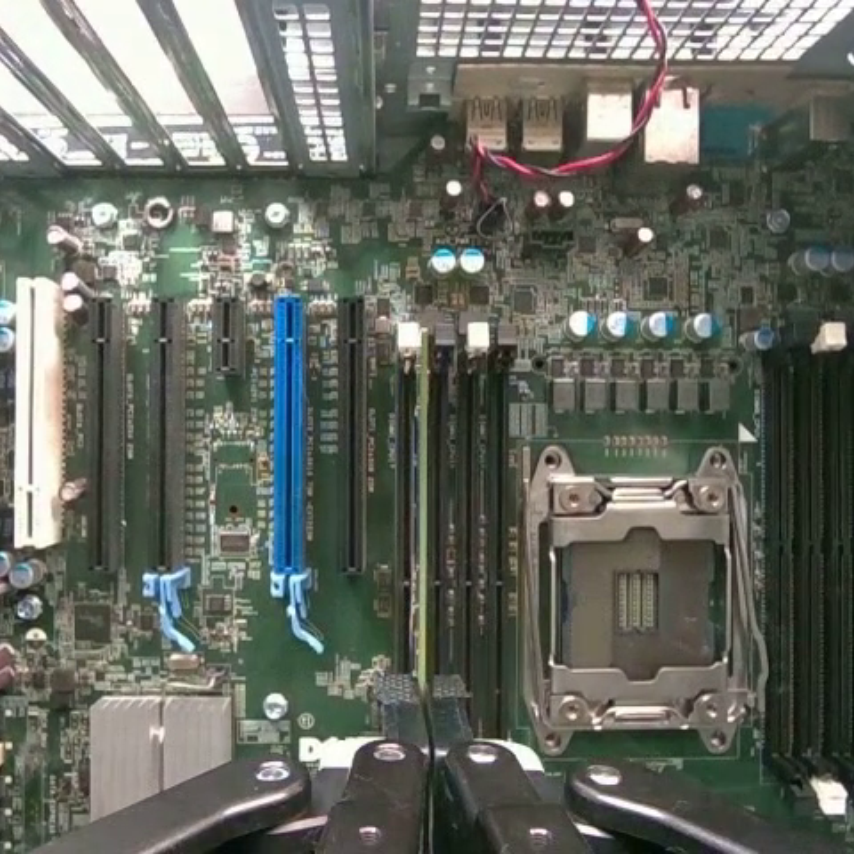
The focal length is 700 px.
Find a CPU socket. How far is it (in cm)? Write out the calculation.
Position in the image: (639, 630)
Endpoints: (641, 477), (641, 728)
Apparent span = 728 - 477 = 251 px
Actual span ≈ 8.4 cm
Depth = focal length · actual span / apparent span = 700 · 8.4 / 251 = 23.4 cm
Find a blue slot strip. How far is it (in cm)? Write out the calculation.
Position in the image: (290, 582)
Endpoints: (278, 296), (298, 637)
Apparent span = √((298 - 278)² + (637 - 296)²) = 342 px
Actual span ≈ 11.0 cm
Depth = focal length · actual span / apparent span = 700 · 11.0 / 342 = 22.5 cm
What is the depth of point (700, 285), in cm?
24.1
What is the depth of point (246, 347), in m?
0.24
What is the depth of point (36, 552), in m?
0.24
